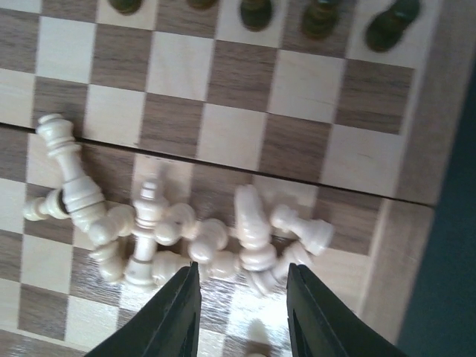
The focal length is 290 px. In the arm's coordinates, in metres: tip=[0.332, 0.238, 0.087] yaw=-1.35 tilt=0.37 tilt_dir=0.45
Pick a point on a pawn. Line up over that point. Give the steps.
Pawn: at (314, 233)
Where the gripper would land: (250, 245)
Error right in the image ≈ 0.029 m
Error up in the image ≈ 0.006 m
Image right, in the arm's axes = (cos(yaw), sin(yaw)) = (cos(-1.35), sin(-1.35)) = (0.219, -0.976)
Image up, in the arm's axes = (-sin(yaw), cos(yaw)) = (0.976, 0.219)
Move = error right * image right + error up * image up = 0.029 * (0.219, -0.976) + 0.006 * (0.976, 0.219) = (0.012, -0.027) m
Goal = tip + move = (0.332, 0.238) + (0.012, -0.027) = (0.344, 0.211) m
Distance to move = sqrt(0.012^2 + (-0.027)^2) = 0.030 m
Already lined up (within 0.02 m)? 0.030 >= 0.02, so no
